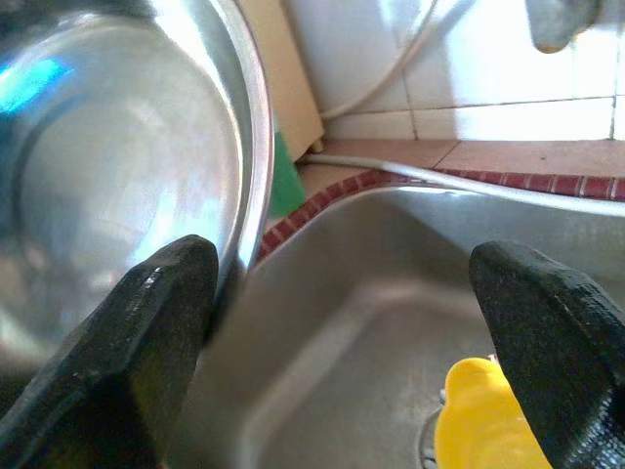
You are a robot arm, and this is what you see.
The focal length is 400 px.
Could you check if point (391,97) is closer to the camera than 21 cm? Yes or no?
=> no
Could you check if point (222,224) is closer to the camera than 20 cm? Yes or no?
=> yes
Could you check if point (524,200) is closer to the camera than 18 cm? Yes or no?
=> no
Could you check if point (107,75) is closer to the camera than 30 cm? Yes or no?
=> yes
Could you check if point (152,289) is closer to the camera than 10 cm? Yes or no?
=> yes
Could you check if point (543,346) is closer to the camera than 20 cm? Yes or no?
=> yes
